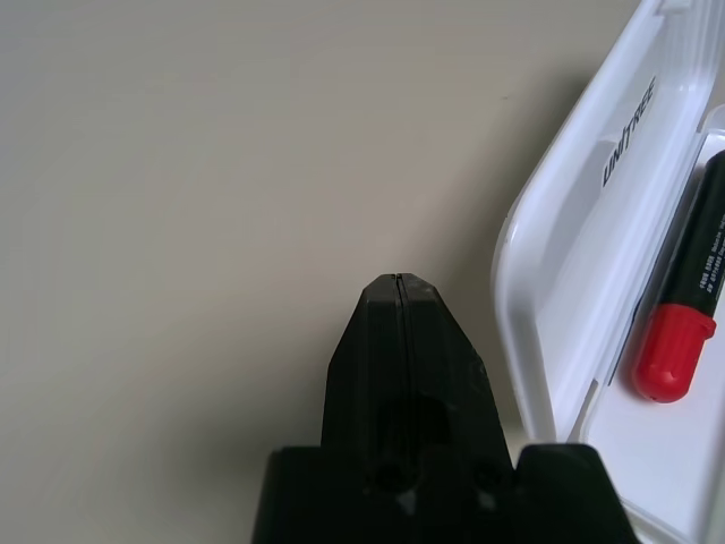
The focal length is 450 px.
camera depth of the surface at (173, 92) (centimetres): 21
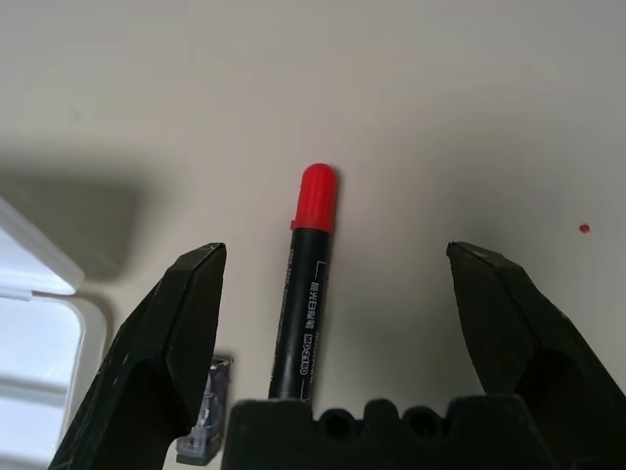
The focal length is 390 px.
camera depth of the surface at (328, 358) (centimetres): 18
